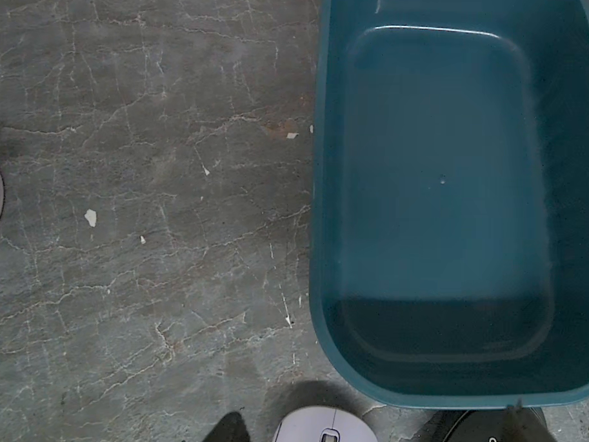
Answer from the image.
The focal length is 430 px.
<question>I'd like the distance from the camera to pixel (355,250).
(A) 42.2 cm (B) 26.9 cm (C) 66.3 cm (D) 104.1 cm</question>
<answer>B</answer>
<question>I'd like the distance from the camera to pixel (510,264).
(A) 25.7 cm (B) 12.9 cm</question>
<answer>A</answer>
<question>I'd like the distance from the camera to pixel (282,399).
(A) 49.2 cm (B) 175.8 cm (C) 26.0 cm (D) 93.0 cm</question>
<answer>C</answer>
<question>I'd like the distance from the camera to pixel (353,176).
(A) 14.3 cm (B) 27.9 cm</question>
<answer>B</answer>
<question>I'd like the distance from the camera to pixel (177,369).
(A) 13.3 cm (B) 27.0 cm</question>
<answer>B</answer>
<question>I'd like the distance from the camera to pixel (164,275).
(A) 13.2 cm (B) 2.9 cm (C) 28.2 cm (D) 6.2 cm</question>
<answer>C</answer>
